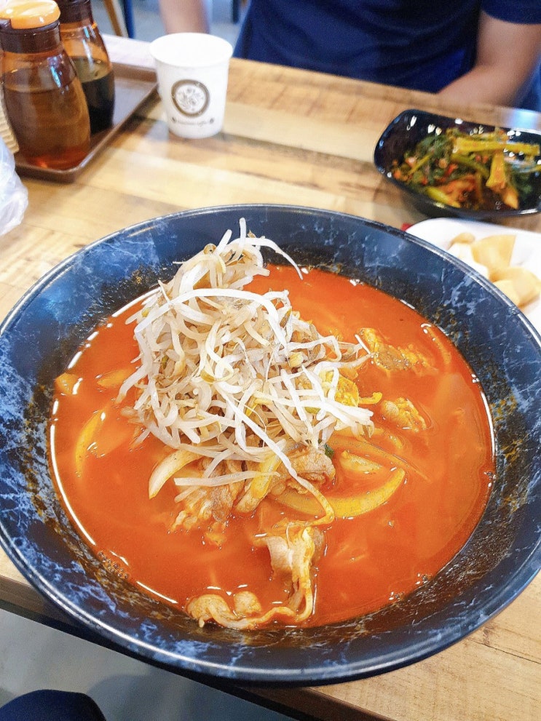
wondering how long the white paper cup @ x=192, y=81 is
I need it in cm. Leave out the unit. 7.7
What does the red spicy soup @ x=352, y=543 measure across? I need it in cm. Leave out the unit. 17.6
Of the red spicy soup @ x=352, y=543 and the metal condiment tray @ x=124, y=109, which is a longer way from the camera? metal condiment tray
